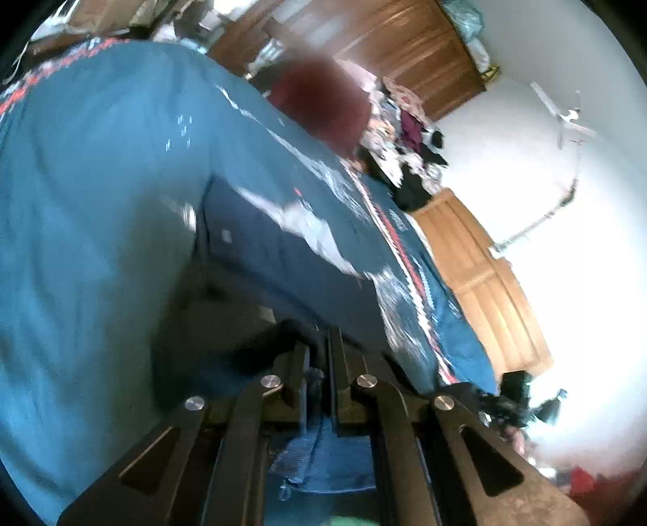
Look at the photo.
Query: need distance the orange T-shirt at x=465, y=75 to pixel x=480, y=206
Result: Not in this picture
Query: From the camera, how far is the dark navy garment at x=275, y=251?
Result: 41 cm
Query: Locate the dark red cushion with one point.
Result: x=324, y=105
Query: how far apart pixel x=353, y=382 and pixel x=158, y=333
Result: 20 cm
